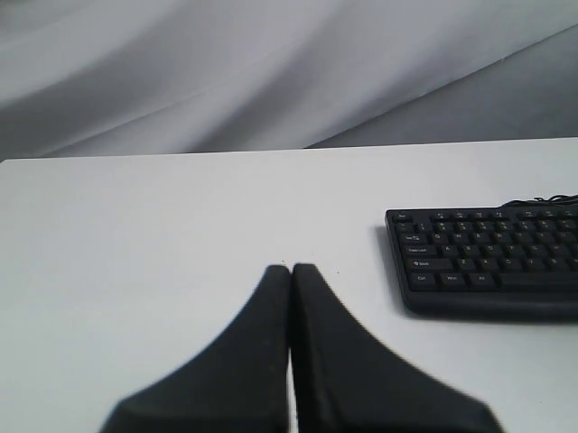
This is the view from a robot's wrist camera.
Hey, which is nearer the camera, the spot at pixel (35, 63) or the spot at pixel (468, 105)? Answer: the spot at pixel (35, 63)
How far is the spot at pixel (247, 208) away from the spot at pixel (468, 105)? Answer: 58.4 cm
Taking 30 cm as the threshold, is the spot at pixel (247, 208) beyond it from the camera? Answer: yes
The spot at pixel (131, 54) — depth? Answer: 72.4 cm
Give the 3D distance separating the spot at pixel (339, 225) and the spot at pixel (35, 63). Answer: 55.2 cm
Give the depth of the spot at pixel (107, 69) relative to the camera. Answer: 72.8 cm
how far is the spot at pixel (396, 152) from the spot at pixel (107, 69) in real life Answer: 47.9 cm
